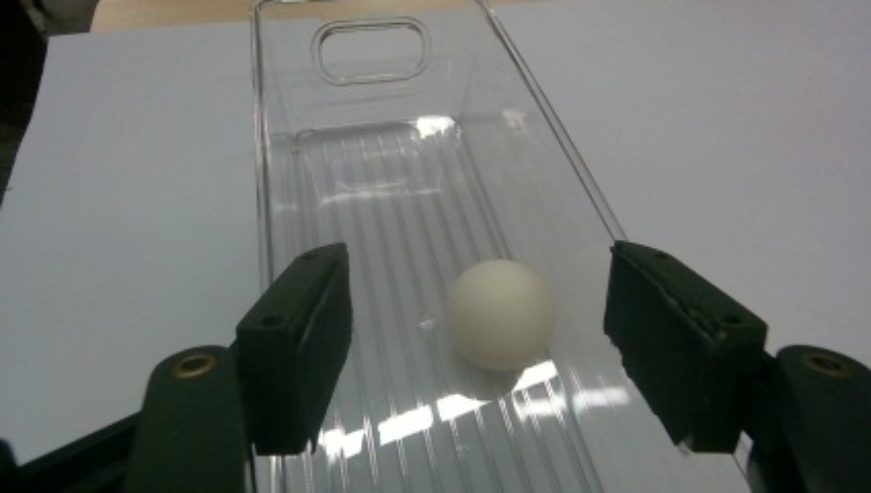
the white ball near (502, 313) z distance from camera ... 16 cm
the white ball near (502, 313) - width ... 4 cm
